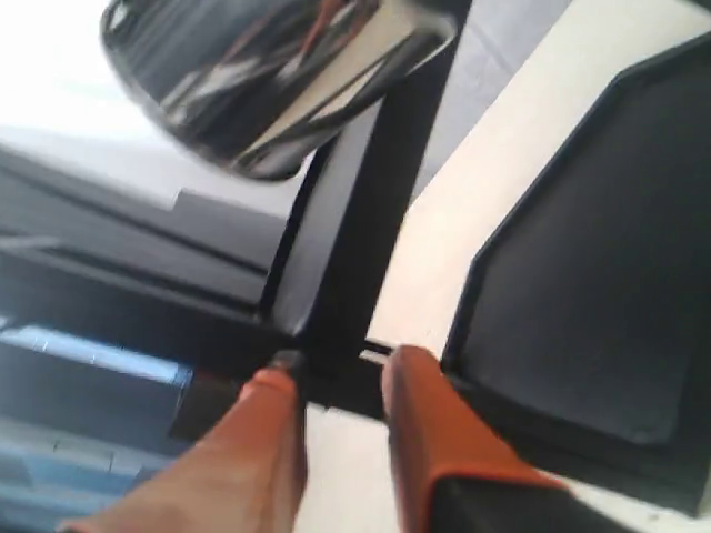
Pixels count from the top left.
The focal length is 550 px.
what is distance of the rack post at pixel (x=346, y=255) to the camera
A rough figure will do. 193 millimeters
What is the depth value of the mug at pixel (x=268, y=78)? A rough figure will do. 159 millimeters
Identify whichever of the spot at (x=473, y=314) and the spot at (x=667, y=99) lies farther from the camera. The spot at (x=473, y=314)
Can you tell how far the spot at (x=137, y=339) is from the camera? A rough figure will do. 183 millimeters
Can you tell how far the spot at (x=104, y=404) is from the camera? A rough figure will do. 2504 millimeters
